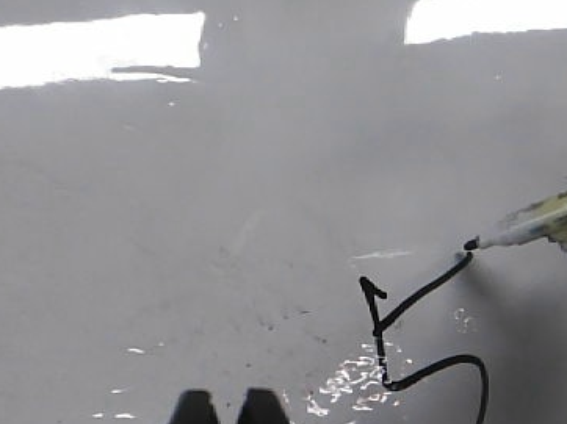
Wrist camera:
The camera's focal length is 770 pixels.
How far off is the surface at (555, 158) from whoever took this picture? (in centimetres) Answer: 44.6cm
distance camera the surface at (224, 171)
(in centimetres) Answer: 32.5cm
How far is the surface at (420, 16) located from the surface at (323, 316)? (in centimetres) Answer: 17.8cm
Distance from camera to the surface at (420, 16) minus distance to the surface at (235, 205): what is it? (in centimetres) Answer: 9.2cm
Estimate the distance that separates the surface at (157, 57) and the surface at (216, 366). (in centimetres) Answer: 13.0cm
